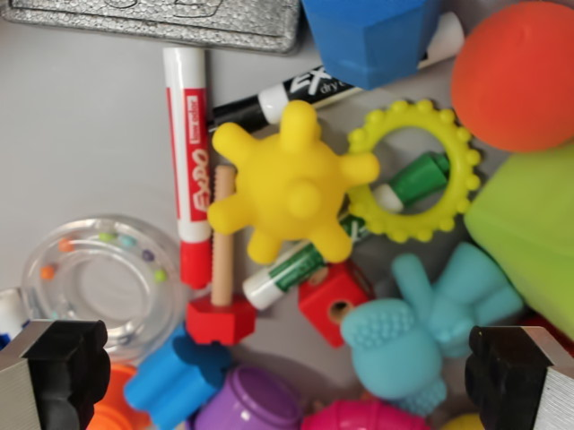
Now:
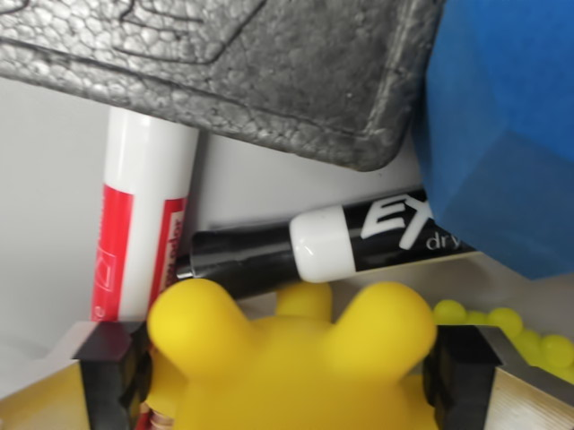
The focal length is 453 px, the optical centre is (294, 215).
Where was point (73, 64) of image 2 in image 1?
[158, 24]
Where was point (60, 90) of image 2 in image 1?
[153, 36]
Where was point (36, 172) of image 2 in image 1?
[136, 89]
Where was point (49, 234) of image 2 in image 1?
[146, 121]
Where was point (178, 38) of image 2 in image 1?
[198, 7]
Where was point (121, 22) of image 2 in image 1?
[175, 4]
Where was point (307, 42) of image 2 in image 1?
[250, 0]
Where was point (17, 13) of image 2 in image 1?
[132, 7]
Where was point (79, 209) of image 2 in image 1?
[159, 106]
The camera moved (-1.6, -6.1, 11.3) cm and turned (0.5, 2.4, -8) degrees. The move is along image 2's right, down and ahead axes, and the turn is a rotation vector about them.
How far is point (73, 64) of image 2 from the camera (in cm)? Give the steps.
Same point in image 1: (158, 24)
Lens distortion: small
Without the rotation = (158, 24) rotated by (-0.5, -2.4, 8) degrees = (166, 8)
Disparity in x = 166 − 73 = 93 px
Pixels from centre = 166 − 294 = -128 px
Depth = (focal length × move right − pixels from centre × move ahead) ÷ disparity = (453 × (-1.6) − (-128) × 11.3) ÷ 93 = (-724.8 − (-1446.4)) ÷ 93 = 721.6 ÷ 93 = 7.8 cm
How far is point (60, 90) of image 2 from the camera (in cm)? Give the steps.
Same point in image 1: (153, 36)
Lens distortion: small
Without the rotation = (153, 36) rotated by (-0.5, -2.4, 8) degrees = (159, 19)
Disparity in x = 159 − 60 = 99 px
Pixels from centre = 159 − 294 = -135 px
Depth = (focal length × move right − pixels from centre × move ahead) ÷ disparity = (453 × (-1.6) − (-135) × 11.3) ÷ 99 = (-724.8 − (-1525.5)) ÷ 99 = 800.7 ÷ 99 = 8.1 cm
